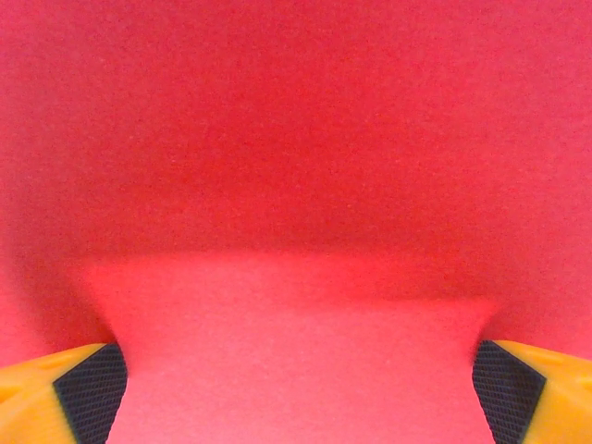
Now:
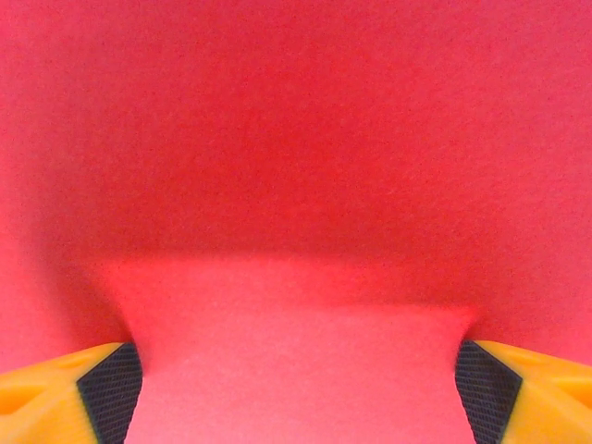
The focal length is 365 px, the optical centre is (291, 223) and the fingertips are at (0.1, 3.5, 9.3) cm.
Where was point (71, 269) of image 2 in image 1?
[48, 274]
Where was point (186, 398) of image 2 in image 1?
[173, 399]
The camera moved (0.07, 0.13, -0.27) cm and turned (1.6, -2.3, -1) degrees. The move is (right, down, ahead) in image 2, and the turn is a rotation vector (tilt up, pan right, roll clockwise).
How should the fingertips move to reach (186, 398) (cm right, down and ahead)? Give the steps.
Match in image 1: (173, 399)
Lens distortion: small
Corrected for the turn = (173, 399) rotated by (-1.6, 2.3, 1) degrees = (184, 407)
Shift in y = 407 − 398 = 9 px, too small to triangulate
Estimated depth ≈ 10.0 cm
Right of the camera = (x − centre x) × depth / focal length = (186 − 291) × 10.0 / 365 = -2.9 cm
Down from the camera = (y − centre y) × depth / focal length = (398 − 223) × 10.0 / 365 = 4.8 cm
From the fingertips = (right, down, depth) − fingertips = (-2.9, 4.8, 10.0) − (0.1, 3.5, 9.3) = (-3.0, 1.3, 0.7) cm
Between the fingers? maybe
